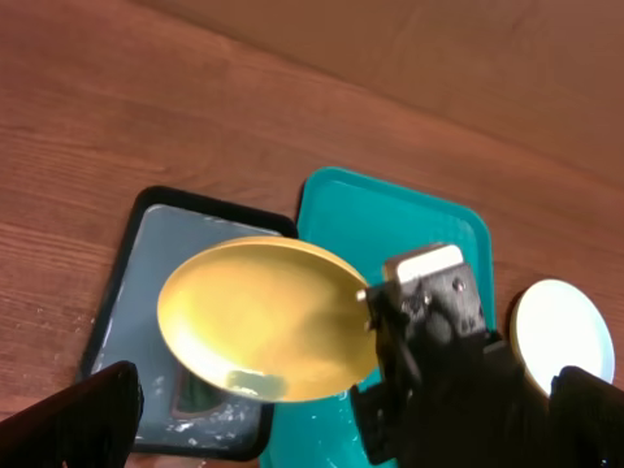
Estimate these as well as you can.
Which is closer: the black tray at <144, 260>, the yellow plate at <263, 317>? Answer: the yellow plate
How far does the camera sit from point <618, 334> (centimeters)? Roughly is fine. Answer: 66 centimeters
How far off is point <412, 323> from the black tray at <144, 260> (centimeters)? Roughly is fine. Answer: 37 centimeters
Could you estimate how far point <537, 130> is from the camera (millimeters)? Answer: 732 millimeters
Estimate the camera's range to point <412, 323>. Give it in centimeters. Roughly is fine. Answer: 22 centimeters
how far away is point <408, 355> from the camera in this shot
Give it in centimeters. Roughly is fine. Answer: 21 centimeters
